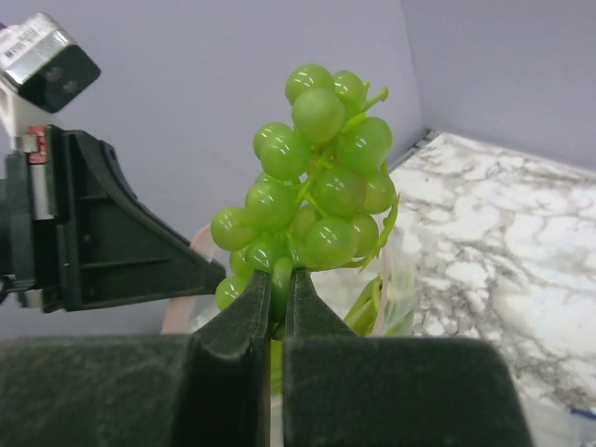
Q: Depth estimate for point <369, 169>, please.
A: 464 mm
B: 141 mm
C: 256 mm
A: B
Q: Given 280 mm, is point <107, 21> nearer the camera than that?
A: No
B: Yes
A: A
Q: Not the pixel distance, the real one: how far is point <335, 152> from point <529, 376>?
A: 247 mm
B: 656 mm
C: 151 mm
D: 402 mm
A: D
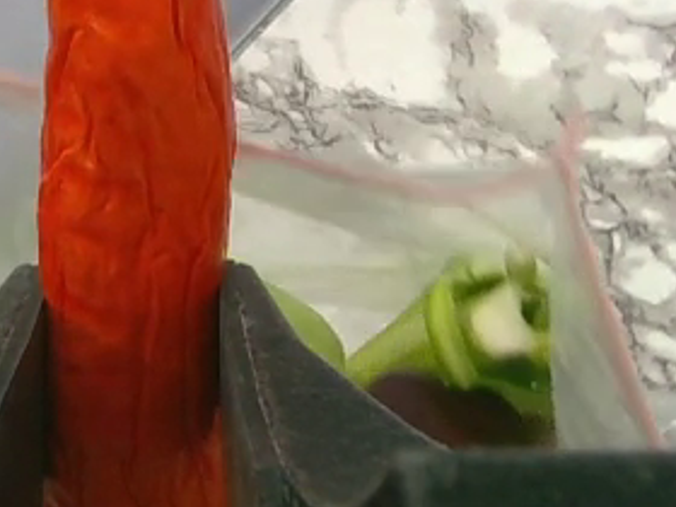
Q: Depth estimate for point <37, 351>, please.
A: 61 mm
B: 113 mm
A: B
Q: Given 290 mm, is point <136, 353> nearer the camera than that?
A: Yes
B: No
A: A
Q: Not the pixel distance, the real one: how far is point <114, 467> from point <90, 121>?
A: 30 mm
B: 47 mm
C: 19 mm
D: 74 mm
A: B
